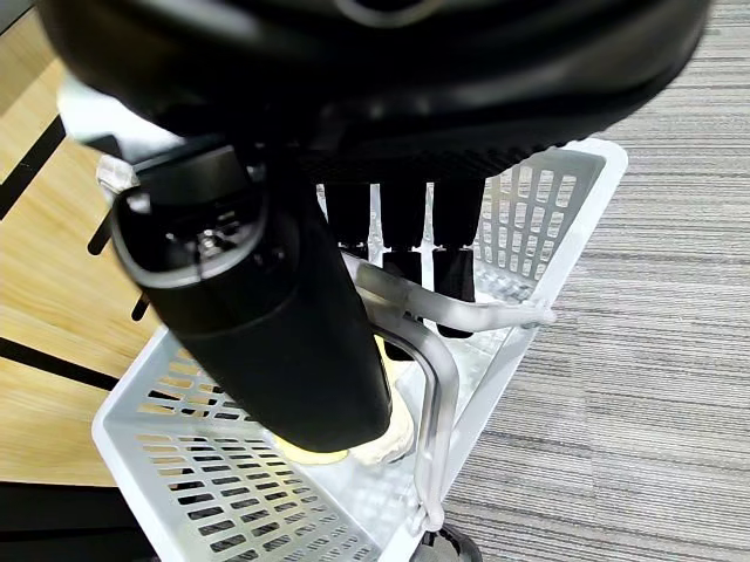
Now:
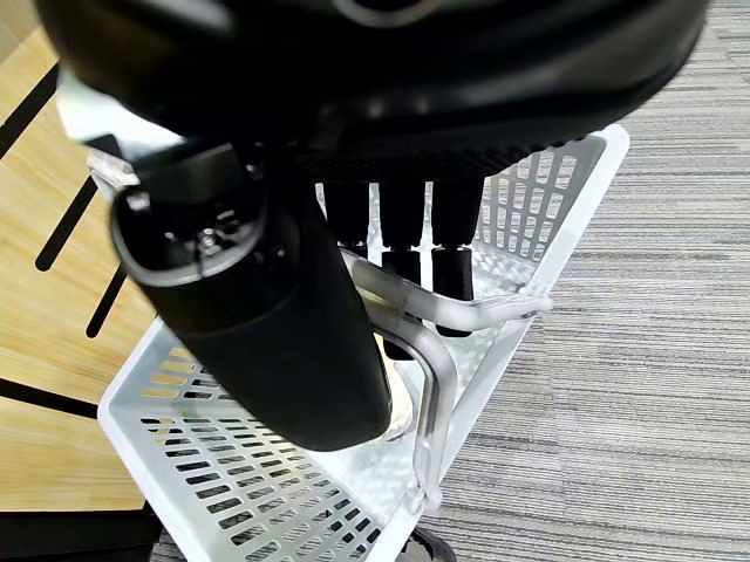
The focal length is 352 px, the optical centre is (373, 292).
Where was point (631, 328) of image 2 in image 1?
[670, 333]
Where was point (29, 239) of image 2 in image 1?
[82, 224]
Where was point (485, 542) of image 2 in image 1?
[512, 542]
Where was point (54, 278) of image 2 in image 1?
[105, 261]
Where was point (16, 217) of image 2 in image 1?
[70, 202]
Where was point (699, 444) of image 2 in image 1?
[737, 455]
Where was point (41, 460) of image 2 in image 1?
[86, 437]
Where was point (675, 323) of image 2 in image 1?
[717, 330]
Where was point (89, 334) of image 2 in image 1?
[134, 316]
